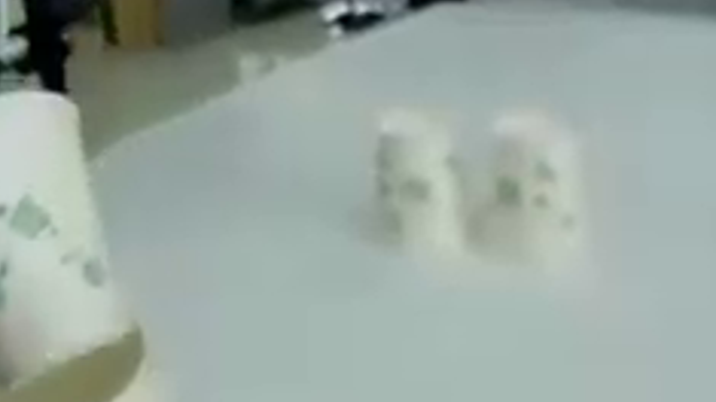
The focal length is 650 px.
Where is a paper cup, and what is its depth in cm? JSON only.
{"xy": [418, 169], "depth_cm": 40.8}
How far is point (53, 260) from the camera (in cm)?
16.7
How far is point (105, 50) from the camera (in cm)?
519.6
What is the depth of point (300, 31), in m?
4.99
